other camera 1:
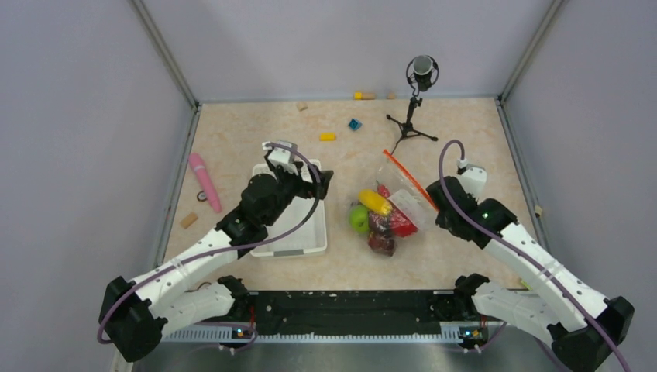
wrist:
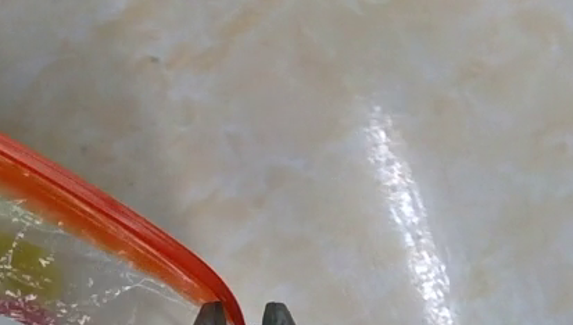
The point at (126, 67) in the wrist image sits 28.0 cm from the camera.
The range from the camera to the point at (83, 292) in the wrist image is 15.9 cm.
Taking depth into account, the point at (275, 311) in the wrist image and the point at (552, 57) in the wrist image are 21.5 cm apart.
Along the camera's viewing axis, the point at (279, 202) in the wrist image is 28.3 cm out.
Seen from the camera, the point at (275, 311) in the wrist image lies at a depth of 13.2 cm.
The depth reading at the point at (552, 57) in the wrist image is 28.8 cm.
